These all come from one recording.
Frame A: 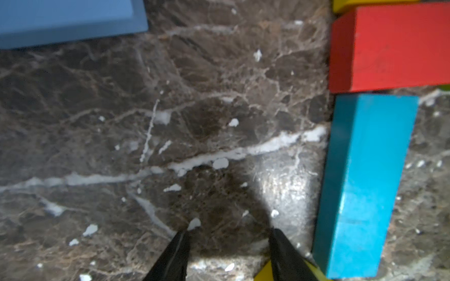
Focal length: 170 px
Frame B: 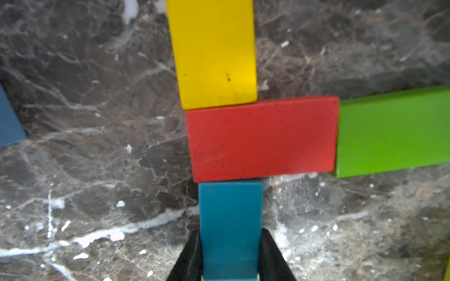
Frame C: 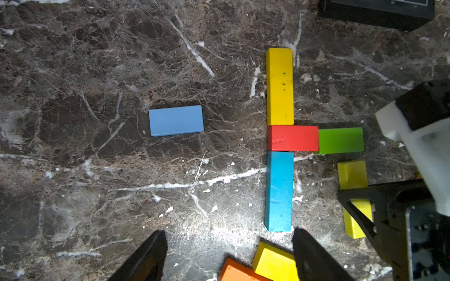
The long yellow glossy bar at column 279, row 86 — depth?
Its depth is about 20.9 centimeters.
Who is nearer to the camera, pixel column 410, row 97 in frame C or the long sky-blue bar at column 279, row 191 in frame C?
Should be pixel column 410, row 97 in frame C.
